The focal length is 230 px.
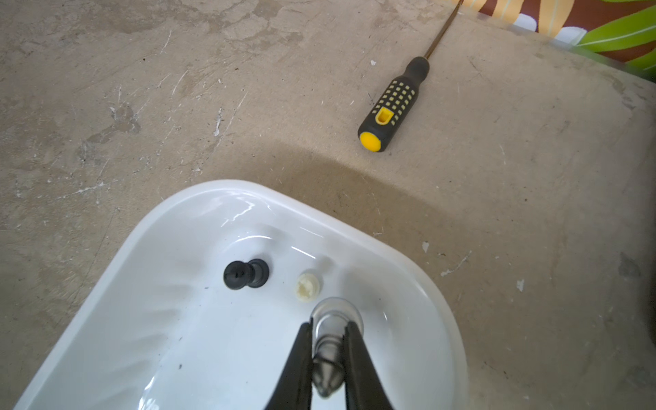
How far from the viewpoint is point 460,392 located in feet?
0.305

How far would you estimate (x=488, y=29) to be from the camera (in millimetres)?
234

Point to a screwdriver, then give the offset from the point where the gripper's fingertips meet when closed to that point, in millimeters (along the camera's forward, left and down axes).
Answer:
(391, 103), offset (80, -49, -122)

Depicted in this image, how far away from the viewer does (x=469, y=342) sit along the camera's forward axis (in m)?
0.157

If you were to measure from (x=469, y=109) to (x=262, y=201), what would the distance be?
0.659 feet

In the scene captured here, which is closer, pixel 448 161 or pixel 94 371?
pixel 94 371

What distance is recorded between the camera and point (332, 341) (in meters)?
0.081

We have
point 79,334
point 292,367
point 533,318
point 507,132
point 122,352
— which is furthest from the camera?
point 507,132

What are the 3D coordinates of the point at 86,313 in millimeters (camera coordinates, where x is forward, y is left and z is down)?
(101, 105, 44)

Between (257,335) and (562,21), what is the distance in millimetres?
404

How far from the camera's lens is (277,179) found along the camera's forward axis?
18.6 cm

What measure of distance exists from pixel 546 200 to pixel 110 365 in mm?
308

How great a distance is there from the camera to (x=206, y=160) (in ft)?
0.625

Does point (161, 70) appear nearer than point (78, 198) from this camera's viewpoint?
No

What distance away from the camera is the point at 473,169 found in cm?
19.1

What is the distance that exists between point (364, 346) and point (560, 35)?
0.371m

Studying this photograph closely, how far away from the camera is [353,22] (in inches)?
9.19

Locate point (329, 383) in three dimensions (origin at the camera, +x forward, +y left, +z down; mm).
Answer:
(74, -1, 54)
